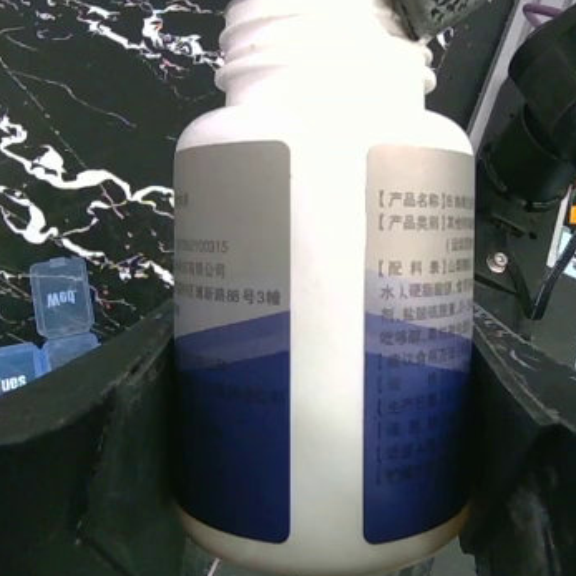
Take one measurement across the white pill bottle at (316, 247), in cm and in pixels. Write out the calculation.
True size ≈ 4.7 cm
Edge pixels: (177, 246), (472, 250)
Size in the image = √((472 − 177)² + (250 − 246)²) = 295 px
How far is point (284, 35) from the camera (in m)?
0.099
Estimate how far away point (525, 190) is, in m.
0.451
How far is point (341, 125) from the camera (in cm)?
9.3
